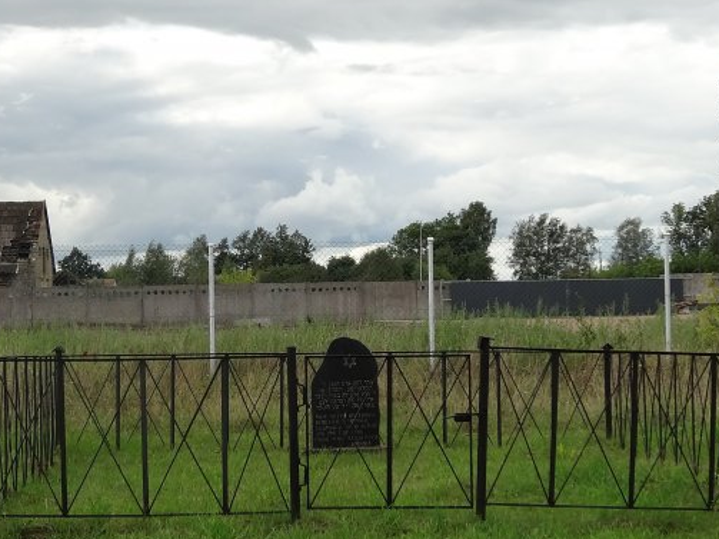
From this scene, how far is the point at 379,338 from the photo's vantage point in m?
15.2

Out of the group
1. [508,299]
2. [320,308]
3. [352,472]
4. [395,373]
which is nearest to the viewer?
[352,472]

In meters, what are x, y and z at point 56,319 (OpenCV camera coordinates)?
(-4.38, 0.72, 16.77)

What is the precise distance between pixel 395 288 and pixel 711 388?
495 inches

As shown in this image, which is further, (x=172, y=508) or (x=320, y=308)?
(x=320, y=308)

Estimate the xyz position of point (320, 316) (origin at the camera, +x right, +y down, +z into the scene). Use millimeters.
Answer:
(-606, 740, 18232)

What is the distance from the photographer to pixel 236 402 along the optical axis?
13.0m

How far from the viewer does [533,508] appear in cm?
788

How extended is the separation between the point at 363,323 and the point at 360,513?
9.01 metres

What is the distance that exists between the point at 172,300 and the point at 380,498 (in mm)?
9478

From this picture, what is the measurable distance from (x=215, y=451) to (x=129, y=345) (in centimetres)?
453

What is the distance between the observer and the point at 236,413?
488 inches

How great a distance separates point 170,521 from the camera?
298 inches

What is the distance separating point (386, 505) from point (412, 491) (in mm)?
904

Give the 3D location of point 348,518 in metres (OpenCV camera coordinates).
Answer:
(-0.08, 1.62, 7.59)

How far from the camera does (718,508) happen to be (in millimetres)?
7617

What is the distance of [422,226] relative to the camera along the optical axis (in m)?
39.3

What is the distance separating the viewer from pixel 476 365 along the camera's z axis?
13681 mm

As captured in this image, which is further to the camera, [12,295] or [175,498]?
[12,295]

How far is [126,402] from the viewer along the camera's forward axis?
42.2ft

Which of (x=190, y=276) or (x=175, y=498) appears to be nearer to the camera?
(x=175, y=498)

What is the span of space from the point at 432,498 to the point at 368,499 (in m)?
0.45

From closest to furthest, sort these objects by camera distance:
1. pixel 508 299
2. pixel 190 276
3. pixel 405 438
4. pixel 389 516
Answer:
pixel 389 516, pixel 405 438, pixel 190 276, pixel 508 299
